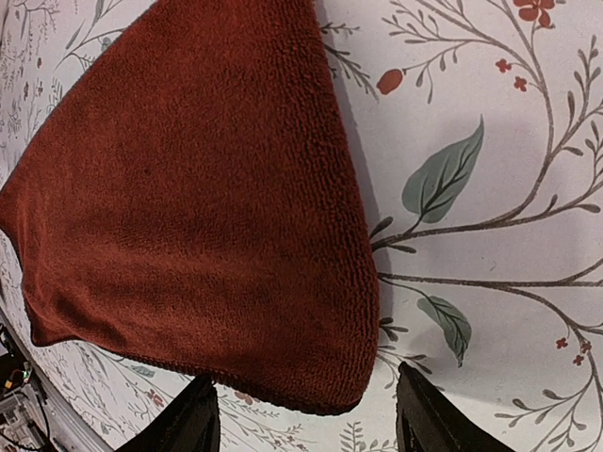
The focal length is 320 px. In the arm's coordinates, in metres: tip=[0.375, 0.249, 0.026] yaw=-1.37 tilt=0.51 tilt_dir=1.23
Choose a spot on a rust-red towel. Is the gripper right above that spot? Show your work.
Rust-red towel: pixel (183, 217)
Where the gripper would land: (307, 388)
Gap right in the image ≈ -0.046 m
Gap up in the image ≈ 0.052 m
Image right, in the arm's axes = (cos(yaw), sin(yaw)) = (cos(-1.37), sin(-1.37)) = (0.199, -0.980)
Image up, in the arm's axes = (-sin(yaw), cos(yaw)) = (0.980, 0.199)
Move = gap right × image right + gap up × image up = -0.046 × (0.199, -0.980) + 0.052 × (0.980, 0.199) = (0.042, 0.055) m
Target = tip + move = (0.375, 0.249) + (0.042, 0.055) = (0.417, 0.304) m
Distance to move = √(0.042² + 0.055²) = 0.069 m
Lined up (within 0.02 m)? 0.069 ≥ 0.02, so no
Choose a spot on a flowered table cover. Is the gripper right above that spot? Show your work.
Flowered table cover: pixel (472, 98)
Where the gripper would land: (307, 388)
Gap right in the image ≈ 0.043 m
Gap up in the image ≈ 0.087 m
Image right, in the arm's axes = (cos(yaw), sin(yaw)) = (cos(-1.37), sin(-1.37)) = (0.199, -0.980)
Image up, in the arm's axes = (-sin(yaw), cos(yaw)) = (0.980, 0.199)
Move = gap right × image right + gap up × image up = 0.043 × (0.199, -0.980) + 0.087 × (0.980, 0.199) = (0.094, -0.025) m
Target = tip + move = (0.375, 0.249) + (0.094, -0.025) = (0.469, 0.224) m
Distance to move = √(0.094² + (-0.025)²) = 0.097 m
Lined up (within 0.02 m)? 0.097 ≥ 0.02, so no
